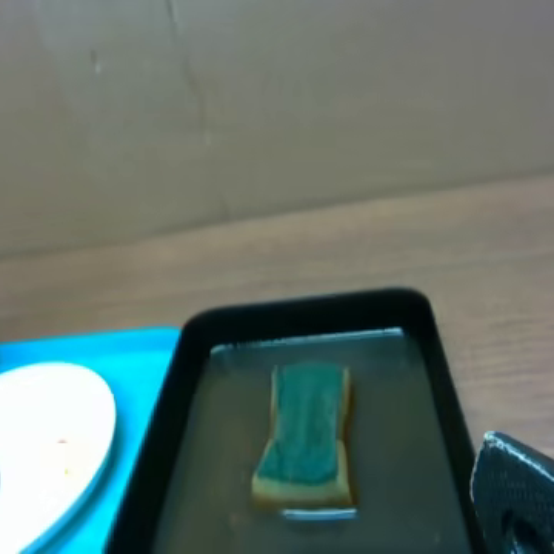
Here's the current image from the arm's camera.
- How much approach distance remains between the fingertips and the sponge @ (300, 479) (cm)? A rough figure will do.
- approx. 13 centimetres
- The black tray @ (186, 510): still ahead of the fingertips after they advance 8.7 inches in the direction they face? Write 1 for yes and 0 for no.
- 0
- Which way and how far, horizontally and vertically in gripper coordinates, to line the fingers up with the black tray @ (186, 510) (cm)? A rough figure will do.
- left by 3 centimetres / down by 18 centimetres
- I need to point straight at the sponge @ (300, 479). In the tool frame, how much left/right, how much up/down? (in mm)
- right by 36 millimetres / down by 141 millimetres
